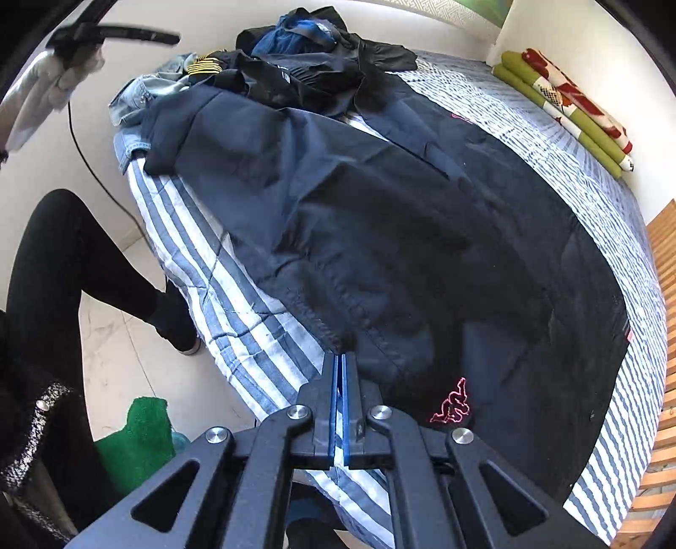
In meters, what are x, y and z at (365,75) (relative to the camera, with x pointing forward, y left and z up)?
(0.294, -0.039, 0.325)

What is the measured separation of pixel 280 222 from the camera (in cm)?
15.7

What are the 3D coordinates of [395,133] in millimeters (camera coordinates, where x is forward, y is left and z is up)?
(278, -70, 196)

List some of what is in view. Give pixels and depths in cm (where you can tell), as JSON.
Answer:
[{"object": "pink logo", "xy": [452, 401]}, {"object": "striped bed", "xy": [528, 127], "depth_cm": 42.2}, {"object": "black pants", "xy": [423, 237], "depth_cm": 16.3}]

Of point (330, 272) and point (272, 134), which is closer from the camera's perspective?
point (330, 272)

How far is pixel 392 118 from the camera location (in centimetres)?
29.7

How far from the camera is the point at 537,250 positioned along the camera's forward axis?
22.4 centimetres

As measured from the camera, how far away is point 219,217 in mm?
171

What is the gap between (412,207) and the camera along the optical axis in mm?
164

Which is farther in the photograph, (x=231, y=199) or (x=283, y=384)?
(x=231, y=199)

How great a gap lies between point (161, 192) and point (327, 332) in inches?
8.45

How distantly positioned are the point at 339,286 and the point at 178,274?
0.122 metres

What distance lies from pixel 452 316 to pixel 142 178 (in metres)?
0.328

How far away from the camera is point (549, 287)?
0.204m

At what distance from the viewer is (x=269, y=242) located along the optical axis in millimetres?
155

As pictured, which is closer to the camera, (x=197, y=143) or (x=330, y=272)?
(x=330, y=272)

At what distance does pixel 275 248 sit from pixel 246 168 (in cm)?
7.6

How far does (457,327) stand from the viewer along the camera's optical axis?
6.14 inches
